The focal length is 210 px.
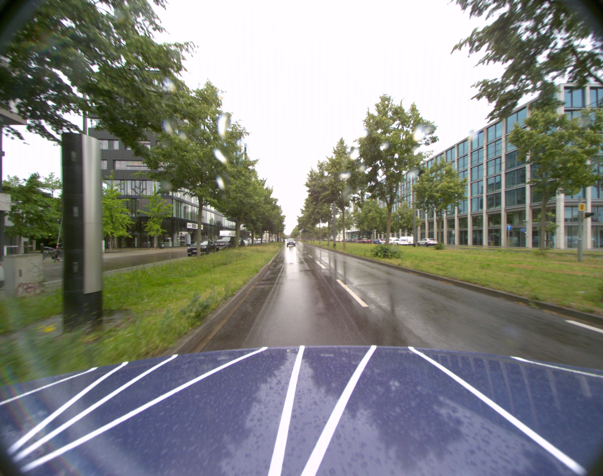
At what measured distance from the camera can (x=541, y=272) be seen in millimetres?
9952

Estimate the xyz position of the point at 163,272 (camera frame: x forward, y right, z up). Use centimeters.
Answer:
(884, -580, -134)

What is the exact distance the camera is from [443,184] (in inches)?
906

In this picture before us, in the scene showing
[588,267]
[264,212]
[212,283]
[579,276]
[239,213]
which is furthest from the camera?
[264,212]

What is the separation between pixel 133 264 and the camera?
7.98m

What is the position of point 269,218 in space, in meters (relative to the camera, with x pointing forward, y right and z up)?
(33.00, -5.14, 3.43)

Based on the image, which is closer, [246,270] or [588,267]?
[246,270]

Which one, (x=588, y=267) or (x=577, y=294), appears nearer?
(x=577, y=294)

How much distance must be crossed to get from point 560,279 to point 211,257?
18.5 m

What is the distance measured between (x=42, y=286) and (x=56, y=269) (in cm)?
436

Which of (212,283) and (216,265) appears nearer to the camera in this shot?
(212,283)

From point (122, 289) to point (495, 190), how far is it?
57.7 m

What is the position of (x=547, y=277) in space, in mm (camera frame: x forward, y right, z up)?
(8968, 10370, -1558)

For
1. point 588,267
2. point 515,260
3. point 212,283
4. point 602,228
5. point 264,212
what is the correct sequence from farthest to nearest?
point 602,228, point 264,212, point 515,260, point 588,267, point 212,283

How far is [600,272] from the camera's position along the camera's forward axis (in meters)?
10.3

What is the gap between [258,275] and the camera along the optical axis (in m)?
9.07

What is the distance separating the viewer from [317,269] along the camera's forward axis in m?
12.8

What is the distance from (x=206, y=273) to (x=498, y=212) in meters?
53.8

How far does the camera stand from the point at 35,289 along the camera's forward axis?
5.62 m

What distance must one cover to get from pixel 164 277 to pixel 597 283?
51.2ft

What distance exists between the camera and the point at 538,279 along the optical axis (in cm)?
837

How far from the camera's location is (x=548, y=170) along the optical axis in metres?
14.7

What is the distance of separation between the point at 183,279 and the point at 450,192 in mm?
24853
